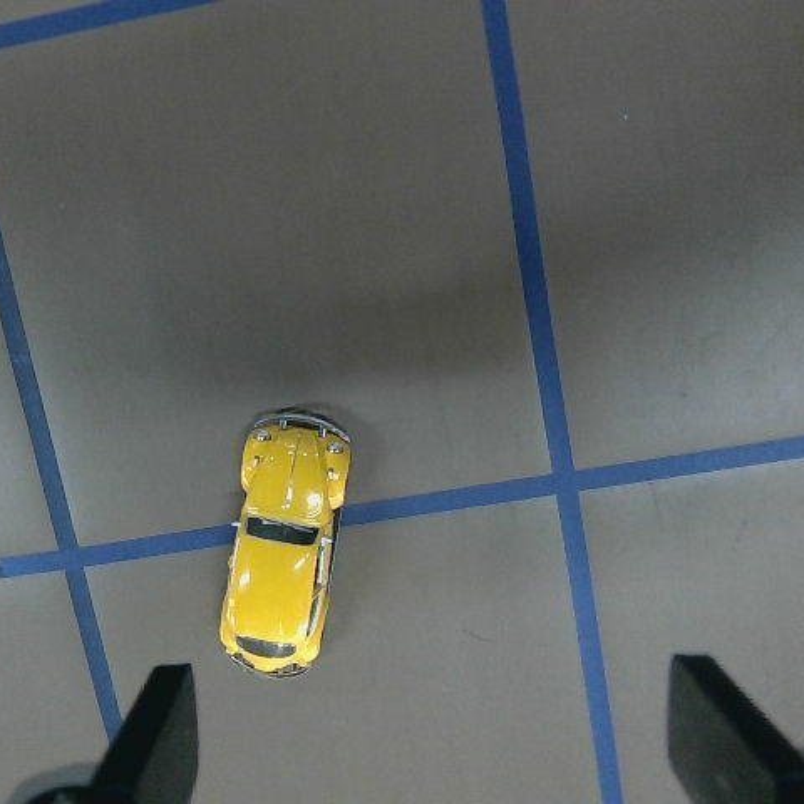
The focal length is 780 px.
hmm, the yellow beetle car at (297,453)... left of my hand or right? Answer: Left
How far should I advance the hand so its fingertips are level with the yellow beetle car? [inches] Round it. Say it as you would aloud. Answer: Seven inches
